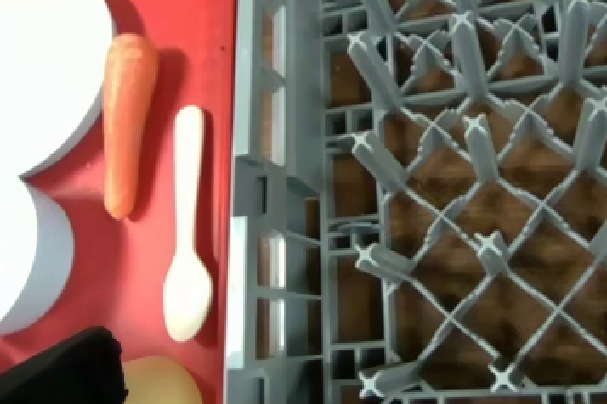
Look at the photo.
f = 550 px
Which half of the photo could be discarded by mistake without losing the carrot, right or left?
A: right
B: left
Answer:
A
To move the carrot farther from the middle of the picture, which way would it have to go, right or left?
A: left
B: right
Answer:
A
